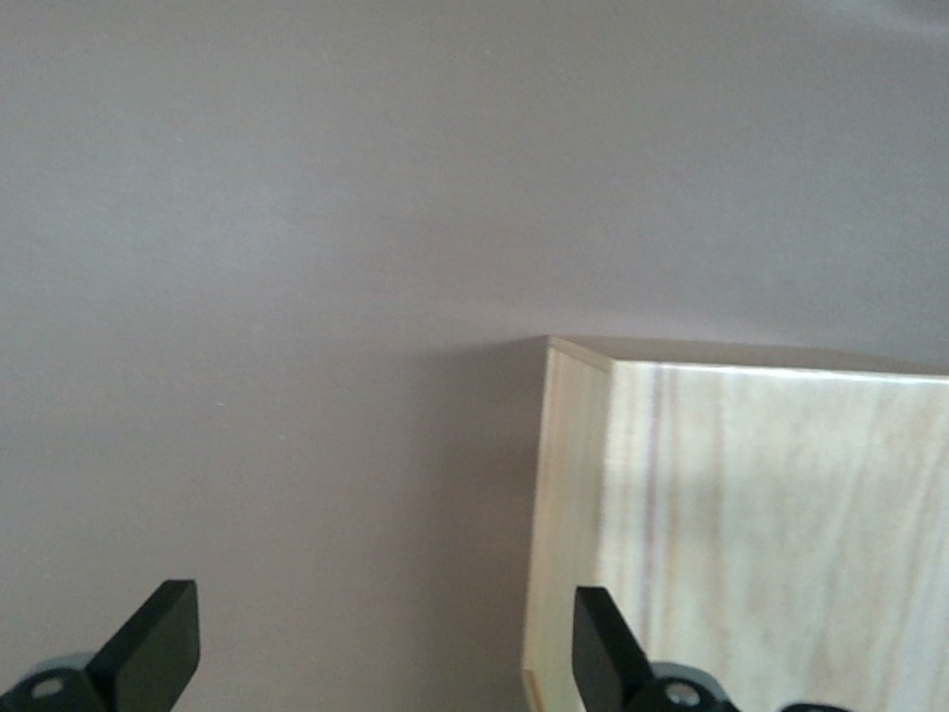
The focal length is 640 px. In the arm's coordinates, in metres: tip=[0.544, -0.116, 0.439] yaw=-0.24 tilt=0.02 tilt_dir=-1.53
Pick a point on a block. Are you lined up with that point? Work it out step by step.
Block: at (753, 493)
Spot straight below the gripper: (414, 397)
Offset right in the picture ≈ 0.219 m
Offset up in the picture ≈ -0.038 m
Picture right, in the arm's axes = (cos(yaw), sin(yaw)) = (cos(-0.24), sin(-0.24)) = (0.971, -0.238)
Picture up, in the arm's axes = (-sin(yaw), cos(yaw)) = (0.238, 0.971)
Move = offset right × picture right + offset up × picture up = 0.219 × (0.971, -0.238) + (-0.038) × (0.238, 0.971) = (0.204, -0.089) m
Target = tip + move = (0.544, -0.116) + (0.204, -0.089) = (0.748, -0.205) m
Length of the move = √(0.204² + (-0.089)²) = 0.223 m
Lined up (within 0.02 m)? 0.223 ≥ 0.02, so no
